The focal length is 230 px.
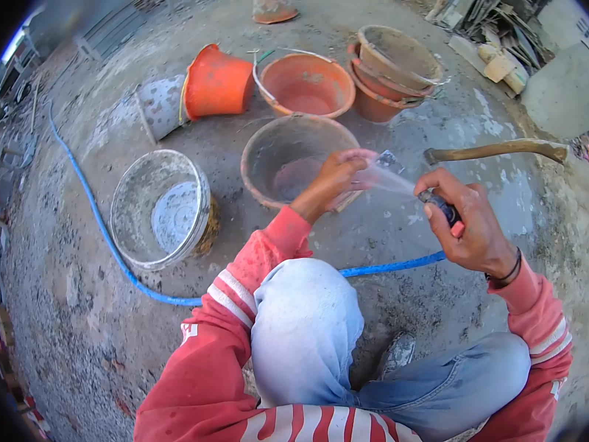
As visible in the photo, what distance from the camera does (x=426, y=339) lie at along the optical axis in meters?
0.57

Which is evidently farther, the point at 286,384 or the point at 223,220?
the point at 223,220

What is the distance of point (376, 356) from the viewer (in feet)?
1.81

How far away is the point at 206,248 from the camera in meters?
0.65

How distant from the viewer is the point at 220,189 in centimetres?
72.3

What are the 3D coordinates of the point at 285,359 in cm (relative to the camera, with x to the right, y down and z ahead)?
(-1.2, 15.1, 21.5)

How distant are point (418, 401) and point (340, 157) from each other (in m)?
0.42

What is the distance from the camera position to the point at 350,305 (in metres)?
0.21

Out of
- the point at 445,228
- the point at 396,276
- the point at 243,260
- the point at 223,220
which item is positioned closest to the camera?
the point at 445,228

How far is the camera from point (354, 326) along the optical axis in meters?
0.23

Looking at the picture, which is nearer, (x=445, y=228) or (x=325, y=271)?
(x=445, y=228)

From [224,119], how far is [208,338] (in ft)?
2.60

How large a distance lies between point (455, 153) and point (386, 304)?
1.701 feet

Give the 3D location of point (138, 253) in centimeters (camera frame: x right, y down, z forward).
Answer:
(-43.7, 8.7, 51.7)

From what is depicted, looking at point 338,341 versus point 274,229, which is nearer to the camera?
point 338,341

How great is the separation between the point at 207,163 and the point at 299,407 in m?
0.75

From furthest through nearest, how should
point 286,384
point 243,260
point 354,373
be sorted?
point 354,373, point 243,260, point 286,384

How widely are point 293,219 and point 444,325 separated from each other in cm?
67.0

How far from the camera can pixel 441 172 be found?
0.20 metres

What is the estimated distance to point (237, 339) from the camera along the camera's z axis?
27.2cm

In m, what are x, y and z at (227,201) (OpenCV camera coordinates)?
(-0.219, -0.065, 0.712)

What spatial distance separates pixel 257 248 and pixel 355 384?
542 mm

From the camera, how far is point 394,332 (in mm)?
568
